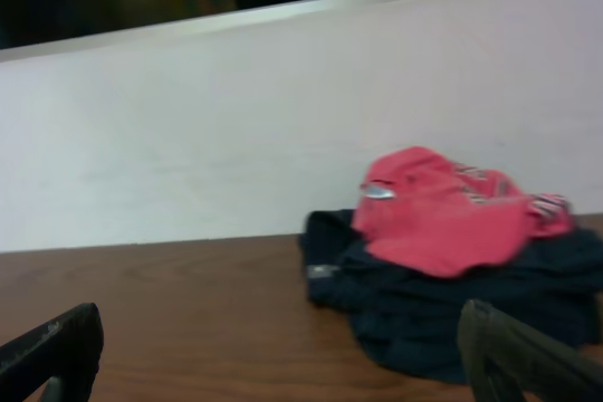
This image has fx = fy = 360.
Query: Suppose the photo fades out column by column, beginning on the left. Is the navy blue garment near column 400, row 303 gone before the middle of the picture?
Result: no
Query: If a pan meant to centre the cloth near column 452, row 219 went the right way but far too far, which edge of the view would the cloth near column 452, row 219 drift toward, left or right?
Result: left
